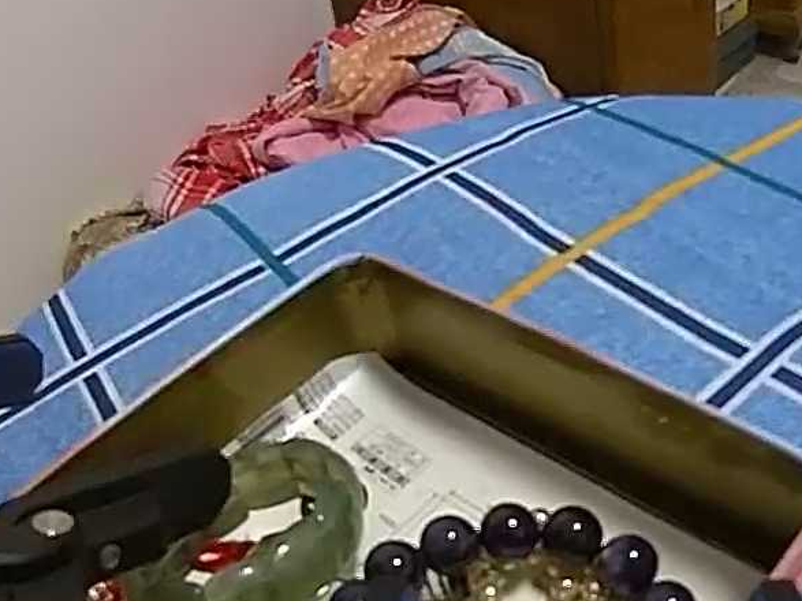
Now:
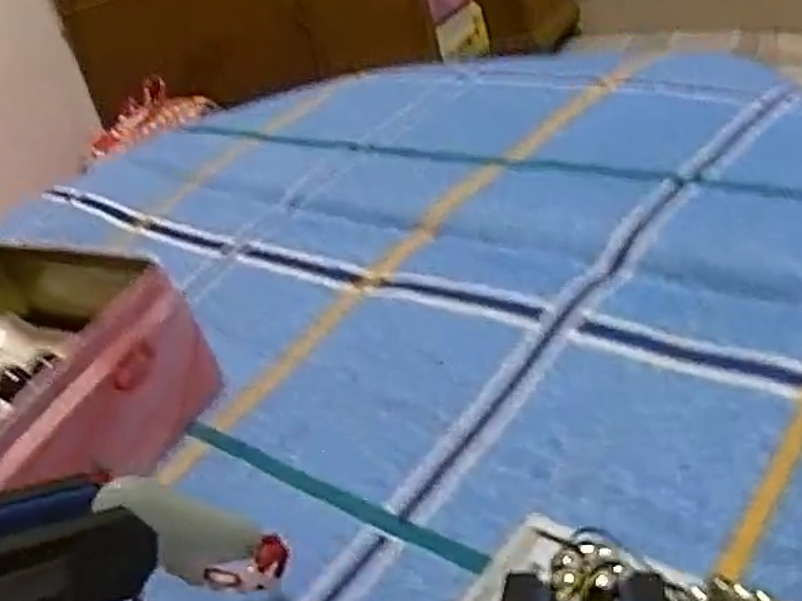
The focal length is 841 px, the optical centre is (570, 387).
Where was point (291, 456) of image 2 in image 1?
out of view
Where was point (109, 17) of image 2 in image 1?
out of view
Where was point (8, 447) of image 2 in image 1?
out of view
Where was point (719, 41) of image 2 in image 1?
out of view
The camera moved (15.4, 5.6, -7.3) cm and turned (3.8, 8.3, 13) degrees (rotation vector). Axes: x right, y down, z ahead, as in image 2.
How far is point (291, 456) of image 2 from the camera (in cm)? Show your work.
Match in image 1: out of view, so can't triangulate
Depth by eye ~ 22.6 cm
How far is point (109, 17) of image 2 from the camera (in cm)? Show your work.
Match in image 1: out of view, so can't triangulate
Depth by eye ~ 118.5 cm
